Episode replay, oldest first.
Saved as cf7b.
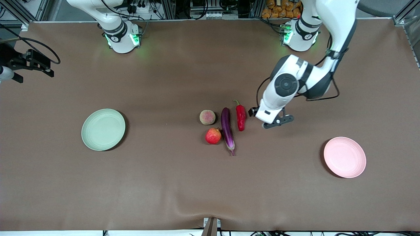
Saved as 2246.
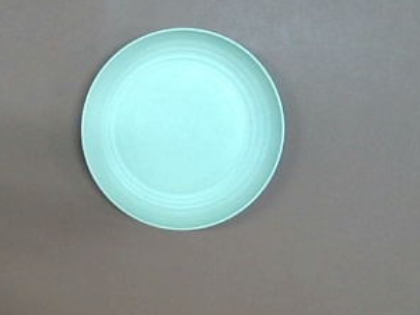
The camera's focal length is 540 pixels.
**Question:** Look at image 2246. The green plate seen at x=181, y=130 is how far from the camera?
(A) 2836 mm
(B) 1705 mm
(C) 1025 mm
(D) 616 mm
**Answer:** D

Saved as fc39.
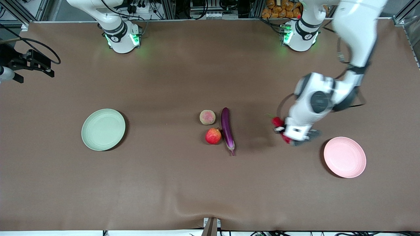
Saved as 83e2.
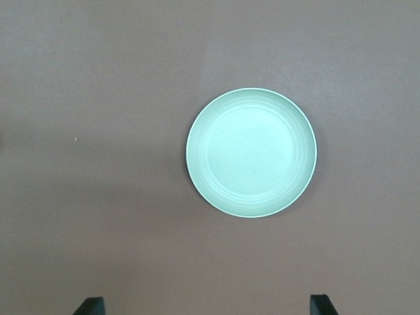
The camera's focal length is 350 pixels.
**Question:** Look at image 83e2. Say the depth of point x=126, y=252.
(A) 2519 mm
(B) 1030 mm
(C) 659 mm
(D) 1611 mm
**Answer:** C

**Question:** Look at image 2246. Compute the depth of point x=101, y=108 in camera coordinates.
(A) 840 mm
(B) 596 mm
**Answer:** B

